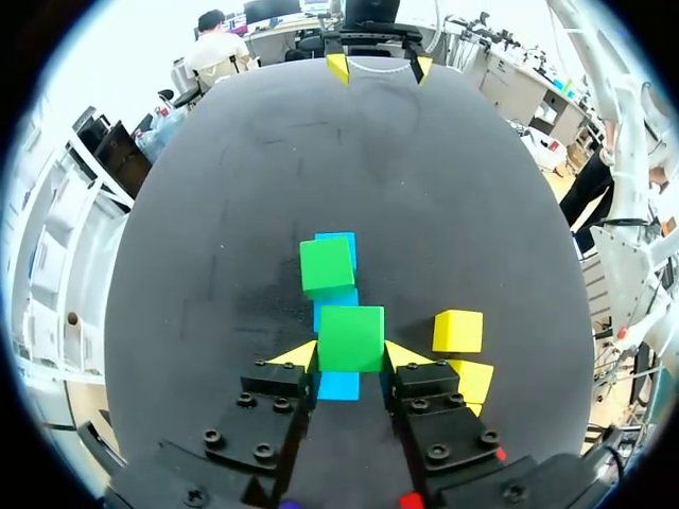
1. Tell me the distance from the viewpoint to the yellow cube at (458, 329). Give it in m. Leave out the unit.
0.141
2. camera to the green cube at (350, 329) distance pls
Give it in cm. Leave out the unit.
10.1
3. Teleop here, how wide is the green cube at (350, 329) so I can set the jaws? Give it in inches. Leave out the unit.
1.2
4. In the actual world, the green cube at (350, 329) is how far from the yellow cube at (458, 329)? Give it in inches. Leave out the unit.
3.5
